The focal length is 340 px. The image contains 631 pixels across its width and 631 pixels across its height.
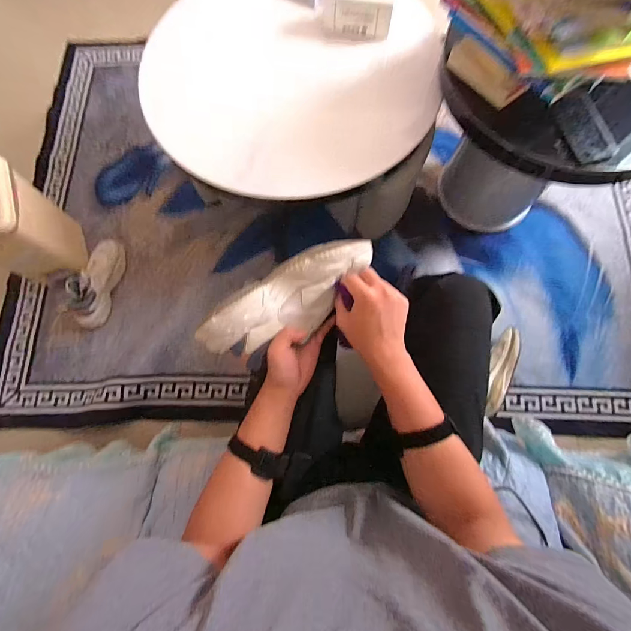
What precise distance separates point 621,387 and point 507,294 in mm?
433

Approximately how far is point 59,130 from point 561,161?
5.731 feet

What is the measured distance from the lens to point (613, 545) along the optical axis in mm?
560

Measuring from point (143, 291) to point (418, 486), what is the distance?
104.8cm

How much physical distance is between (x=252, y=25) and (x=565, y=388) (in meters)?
1.393

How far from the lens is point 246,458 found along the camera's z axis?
461mm

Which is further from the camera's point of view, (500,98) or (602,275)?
(602,275)

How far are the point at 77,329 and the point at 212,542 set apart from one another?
3.201 feet

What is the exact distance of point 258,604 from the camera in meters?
0.284

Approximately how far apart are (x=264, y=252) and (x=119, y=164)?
0.721m

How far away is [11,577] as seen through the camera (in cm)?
52.7

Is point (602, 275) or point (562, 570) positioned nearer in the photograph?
point (562, 570)

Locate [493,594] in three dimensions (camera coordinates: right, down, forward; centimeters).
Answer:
(13.7, 21.4, 25.8)

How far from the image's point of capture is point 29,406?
3.435 feet

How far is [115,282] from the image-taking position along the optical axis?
1.133m

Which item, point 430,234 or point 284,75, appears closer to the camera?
point 284,75

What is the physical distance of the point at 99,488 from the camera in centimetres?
59.8

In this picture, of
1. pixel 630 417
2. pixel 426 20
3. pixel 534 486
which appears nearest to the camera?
pixel 534 486

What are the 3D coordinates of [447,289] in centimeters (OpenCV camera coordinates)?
(22.7, -4.5, 57.9)

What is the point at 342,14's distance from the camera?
0.851m

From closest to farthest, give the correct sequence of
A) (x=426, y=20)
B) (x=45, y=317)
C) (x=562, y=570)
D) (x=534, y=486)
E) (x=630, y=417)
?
(x=562, y=570)
(x=534, y=486)
(x=426, y=20)
(x=630, y=417)
(x=45, y=317)

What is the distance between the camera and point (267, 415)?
474 millimetres

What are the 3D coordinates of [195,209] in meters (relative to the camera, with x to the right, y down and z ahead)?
(-0.437, -0.385, 1.223)
